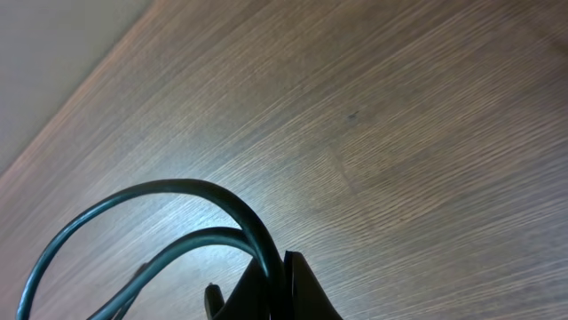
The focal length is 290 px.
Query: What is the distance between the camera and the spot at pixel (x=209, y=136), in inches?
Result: 13.6 inches.
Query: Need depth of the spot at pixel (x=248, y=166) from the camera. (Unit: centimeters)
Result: 32.8 centimeters.
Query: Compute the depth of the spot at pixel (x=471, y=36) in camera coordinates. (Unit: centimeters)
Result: 24.4 centimeters.
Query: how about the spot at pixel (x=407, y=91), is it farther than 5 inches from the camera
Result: Yes.
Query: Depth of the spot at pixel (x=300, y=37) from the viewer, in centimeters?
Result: 30.1 centimeters.
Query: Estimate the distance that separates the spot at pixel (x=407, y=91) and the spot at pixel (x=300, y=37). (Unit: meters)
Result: 0.122 meters.
